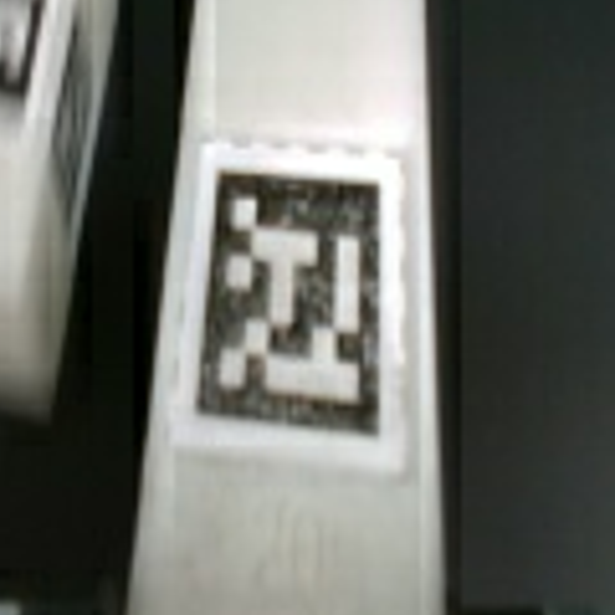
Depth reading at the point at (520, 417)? 17.1 centimeters
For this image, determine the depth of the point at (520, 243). 18.0 centimeters
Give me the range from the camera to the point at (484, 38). 19.2 centimeters
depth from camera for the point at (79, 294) 16.6 centimeters
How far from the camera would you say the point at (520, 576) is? 16.4 centimeters
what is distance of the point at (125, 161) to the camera 17.5 centimeters
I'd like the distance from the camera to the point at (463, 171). 18.3 centimeters
